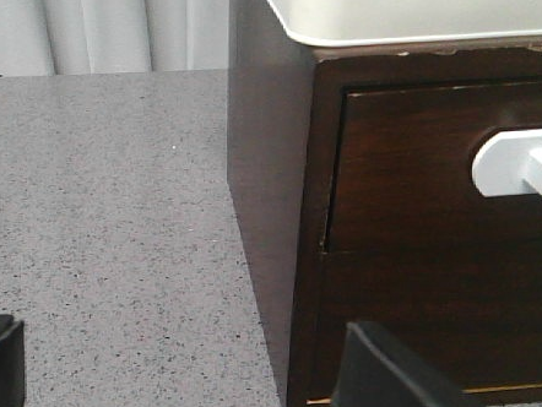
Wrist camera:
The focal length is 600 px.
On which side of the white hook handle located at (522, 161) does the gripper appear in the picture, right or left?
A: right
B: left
B: left
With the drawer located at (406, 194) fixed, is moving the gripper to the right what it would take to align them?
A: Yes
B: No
A: Yes
